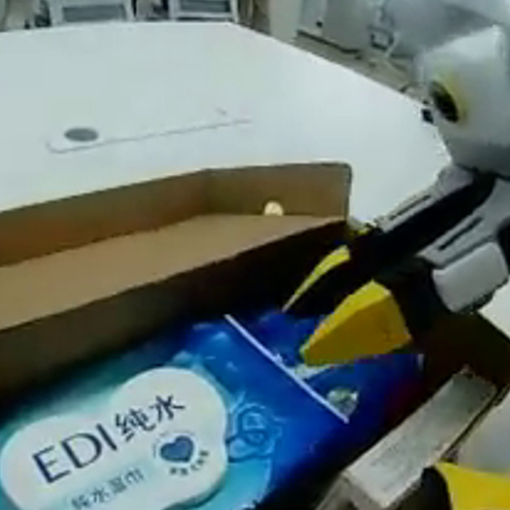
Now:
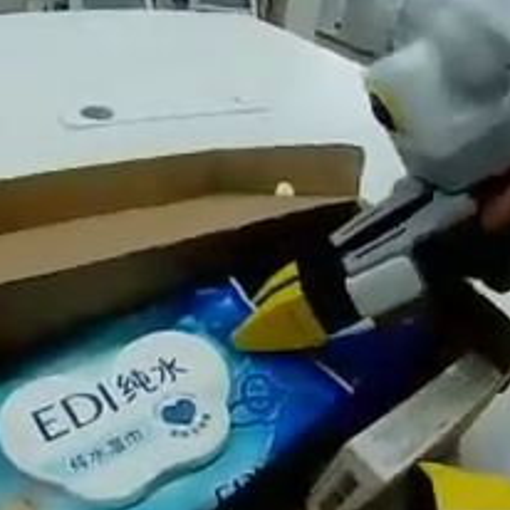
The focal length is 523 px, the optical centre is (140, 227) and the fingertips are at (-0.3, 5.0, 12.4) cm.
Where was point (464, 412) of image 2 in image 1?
[460, 430]
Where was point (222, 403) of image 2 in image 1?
[219, 438]
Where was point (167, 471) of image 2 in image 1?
[168, 509]
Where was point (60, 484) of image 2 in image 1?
out of view
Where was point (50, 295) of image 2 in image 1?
[44, 339]
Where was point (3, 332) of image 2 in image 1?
out of view
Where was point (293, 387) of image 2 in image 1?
[288, 419]
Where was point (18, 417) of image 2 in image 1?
[19, 459]
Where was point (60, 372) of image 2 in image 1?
[58, 414]
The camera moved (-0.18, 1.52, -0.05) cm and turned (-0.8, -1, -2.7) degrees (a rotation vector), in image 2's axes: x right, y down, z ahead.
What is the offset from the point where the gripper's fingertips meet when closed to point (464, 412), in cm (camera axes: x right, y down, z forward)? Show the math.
Same point in image 1: (460, 430)
Lens distortion: too large to triangulate
Estimated depth ≈ 21.1 cm
Right of the camera ≈ 16.0 cm
Down from the camera ≈ 9.1 cm
Offset = (right, down, depth) − fingertips = (16.0, 9.1, 21.1) − (-0.3, 5.0, 12.4) = (16.3, 4.1, 8.7) cm
Between the fingers? no
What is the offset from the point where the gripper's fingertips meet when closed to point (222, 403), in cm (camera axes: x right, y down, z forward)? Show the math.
Same point in image 1: (219, 438)
Lens distortion: too large to triangulate
Estimated depth ≈ 22.4 cm
Right of the camera ≈ 3.7 cm
Down from the camera ≈ 7.9 cm
Offset = (right, down, depth) − fingertips = (3.7, 7.9, 22.4) − (-0.3, 5.0, 12.4) = (4.0, 2.9, 10.0) cm
Between the fingers? no
